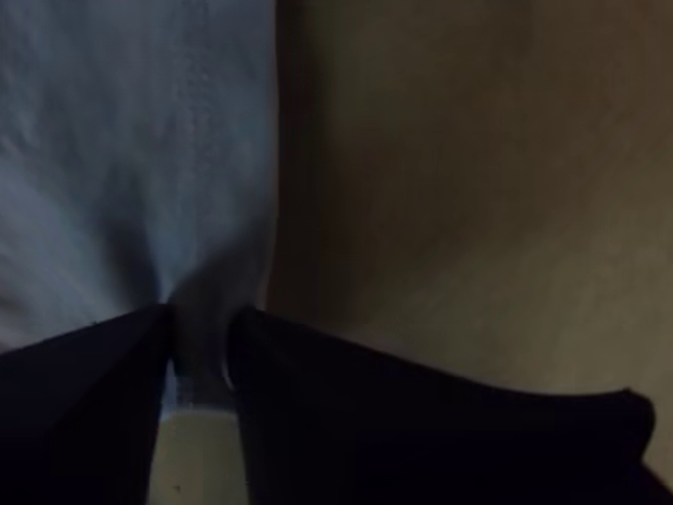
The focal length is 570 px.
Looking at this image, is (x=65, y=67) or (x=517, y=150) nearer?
(x=65, y=67)

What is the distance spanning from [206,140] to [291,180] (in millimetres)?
21

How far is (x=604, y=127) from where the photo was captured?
0.116 m

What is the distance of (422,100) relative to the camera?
0.106 m

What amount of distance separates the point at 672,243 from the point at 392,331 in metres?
0.082

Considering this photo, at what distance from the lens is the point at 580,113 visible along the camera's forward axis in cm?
11.4

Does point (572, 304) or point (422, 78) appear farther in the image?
point (572, 304)

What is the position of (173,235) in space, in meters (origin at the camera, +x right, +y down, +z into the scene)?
(-0.029, -0.003, 0.099)

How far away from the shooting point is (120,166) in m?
0.093

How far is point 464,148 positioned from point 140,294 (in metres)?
0.070

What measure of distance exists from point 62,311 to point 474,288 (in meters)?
0.090

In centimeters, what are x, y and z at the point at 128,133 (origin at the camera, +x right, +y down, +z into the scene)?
(-3.5, -2.0, 9.1)

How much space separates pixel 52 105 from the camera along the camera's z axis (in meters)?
0.089

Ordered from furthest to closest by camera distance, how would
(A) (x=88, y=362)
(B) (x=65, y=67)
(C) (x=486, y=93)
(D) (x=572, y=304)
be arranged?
(D) (x=572, y=304), (C) (x=486, y=93), (B) (x=65, y=67), (A) (x=88, y=362)

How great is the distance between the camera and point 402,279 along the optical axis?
0.125m

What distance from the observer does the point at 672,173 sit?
12.7cm

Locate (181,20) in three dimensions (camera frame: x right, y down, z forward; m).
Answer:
(-0.025, -0.038, 0.086)

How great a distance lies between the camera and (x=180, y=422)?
5.40 inches

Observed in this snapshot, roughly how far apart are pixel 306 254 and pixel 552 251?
2.33 inches

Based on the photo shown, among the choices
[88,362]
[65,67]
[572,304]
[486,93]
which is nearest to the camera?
[88,362]

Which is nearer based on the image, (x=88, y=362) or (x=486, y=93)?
(x=88, y=362)

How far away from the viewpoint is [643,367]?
162 millimetres

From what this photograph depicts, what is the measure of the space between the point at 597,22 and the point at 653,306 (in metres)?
0.085
